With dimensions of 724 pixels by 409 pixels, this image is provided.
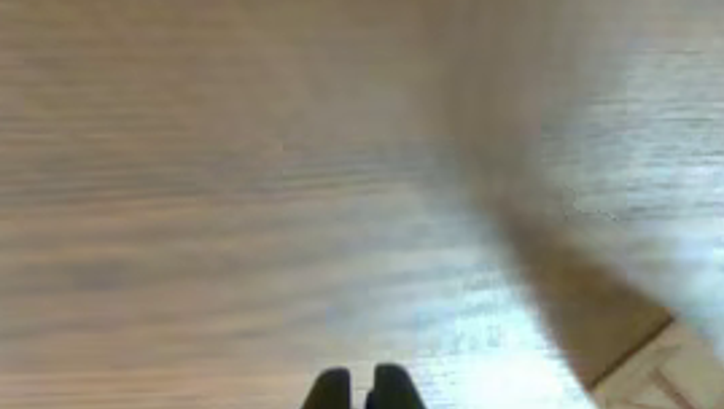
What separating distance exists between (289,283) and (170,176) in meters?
0.036

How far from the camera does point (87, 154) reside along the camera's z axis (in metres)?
0.166

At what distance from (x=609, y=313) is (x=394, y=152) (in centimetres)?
7.3

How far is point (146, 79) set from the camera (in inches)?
6.35

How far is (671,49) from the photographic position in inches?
7.26

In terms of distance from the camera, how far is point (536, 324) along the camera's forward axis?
210mm

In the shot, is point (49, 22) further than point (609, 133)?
No

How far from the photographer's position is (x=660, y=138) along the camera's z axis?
0.194m

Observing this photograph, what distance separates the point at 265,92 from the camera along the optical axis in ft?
0.551

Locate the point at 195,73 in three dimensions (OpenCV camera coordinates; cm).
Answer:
(-3.1, -2.5, 16.3)

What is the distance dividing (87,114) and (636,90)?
11.4cm

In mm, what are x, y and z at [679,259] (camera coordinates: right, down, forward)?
(76, 13, 211)

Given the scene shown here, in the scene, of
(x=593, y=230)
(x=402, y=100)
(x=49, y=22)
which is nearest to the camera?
(x=49, y=22)

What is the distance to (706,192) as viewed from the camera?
20.4 cm

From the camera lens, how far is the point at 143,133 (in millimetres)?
166

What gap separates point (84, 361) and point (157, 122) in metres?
0.055

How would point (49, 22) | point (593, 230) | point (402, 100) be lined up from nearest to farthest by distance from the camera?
point (49, 22) < point (402, 100) < point (593, 230)

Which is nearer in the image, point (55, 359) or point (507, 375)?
point (55, 359)

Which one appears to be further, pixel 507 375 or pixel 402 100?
pixel 507 375

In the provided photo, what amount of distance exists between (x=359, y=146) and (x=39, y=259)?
6.7cm

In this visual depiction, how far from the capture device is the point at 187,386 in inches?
7.68

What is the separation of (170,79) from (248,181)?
0.087 feet

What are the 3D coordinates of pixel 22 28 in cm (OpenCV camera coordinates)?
(-6.0, -3.1, 15.2)
